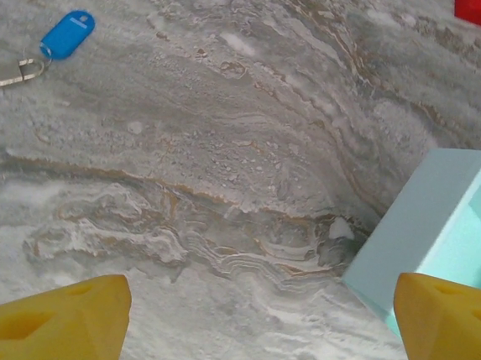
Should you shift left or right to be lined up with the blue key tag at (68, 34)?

Easy: left.

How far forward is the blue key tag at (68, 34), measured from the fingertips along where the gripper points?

I'd say 7.9 in.

